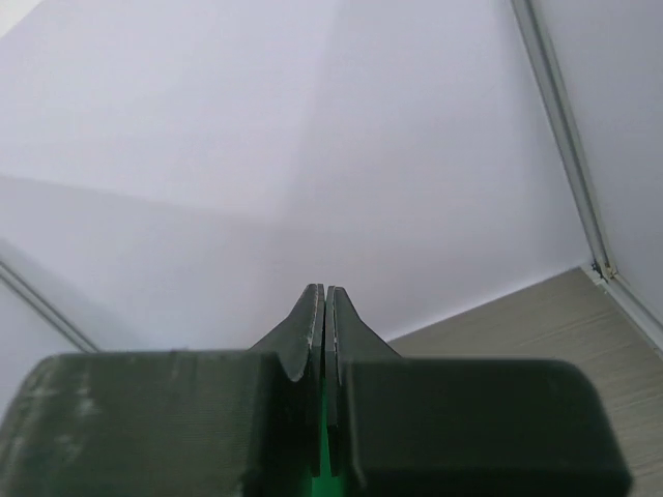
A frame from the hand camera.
Pixel (482, 211) is farther from the camera than pixel (537, 58) by 15.7 centimetres.
Pixel (459, 369) lies at roughly 3.5 centimetres from the camera.
A string stretched from pixel (105, 214) to pixel (482, 211) would measure 79.3 centimetres.
The distance from the camera to pixel (459, 298) comes out to 91.4 centimetres.
Pixel (2, 118) sits 77.9 centimetres from the camera.
Pixel (189, 148) sits 78.6 centimetres from the camera.
Going straight from pixel (459, 298) to pixel (2, 118) covers 100.4 centimetres.
Measured in 3D, the distance from pixel (459, 369) to pixel (189, 148) is 83.1 centimetres.
